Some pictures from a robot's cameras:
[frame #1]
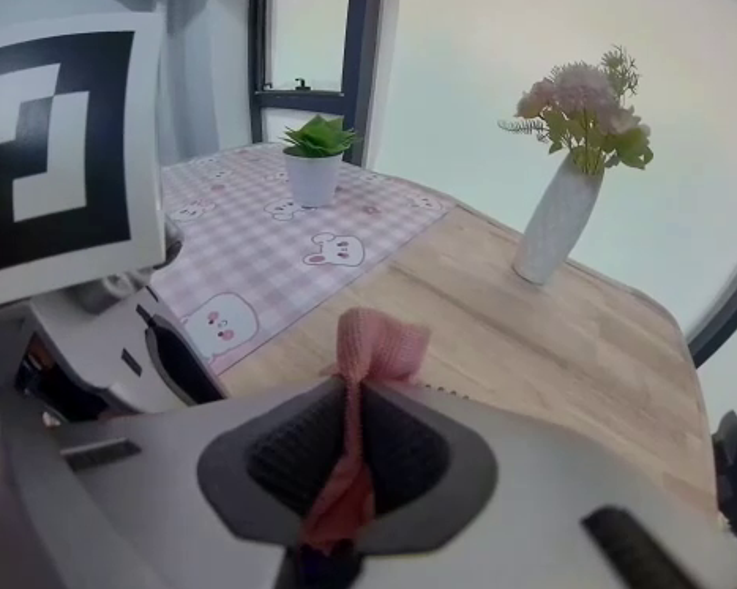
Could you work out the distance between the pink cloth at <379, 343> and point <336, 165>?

35.9 cm

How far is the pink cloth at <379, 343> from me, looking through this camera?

11.8 cm

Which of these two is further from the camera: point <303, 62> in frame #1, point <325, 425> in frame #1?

point <303, 62> in frame #1

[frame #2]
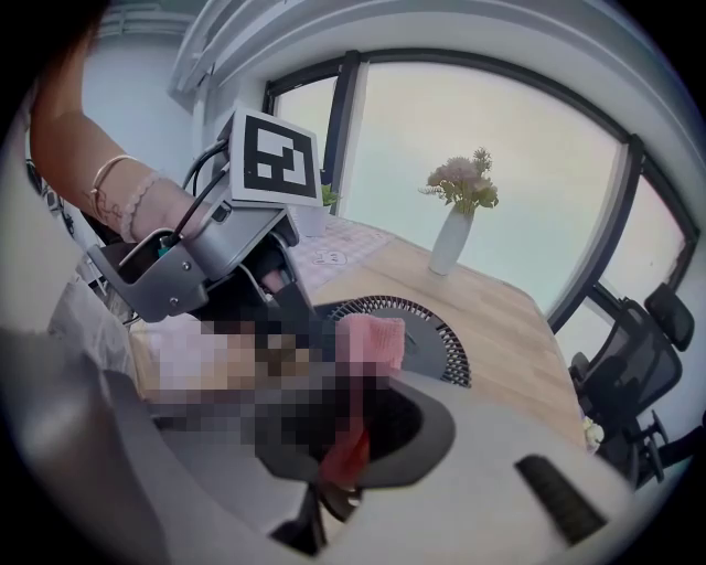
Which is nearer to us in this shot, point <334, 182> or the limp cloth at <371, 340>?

the limp cloth at <371, 340>

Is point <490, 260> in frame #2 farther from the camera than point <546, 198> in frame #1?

yes

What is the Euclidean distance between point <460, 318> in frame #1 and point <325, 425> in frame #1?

22.1 cm

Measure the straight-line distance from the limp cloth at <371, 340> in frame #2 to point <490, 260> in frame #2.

103.7 cm

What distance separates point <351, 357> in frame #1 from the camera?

11.2 cm

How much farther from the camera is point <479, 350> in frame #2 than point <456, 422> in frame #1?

17.0 cm

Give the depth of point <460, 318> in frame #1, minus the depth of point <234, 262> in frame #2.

19.3 cm

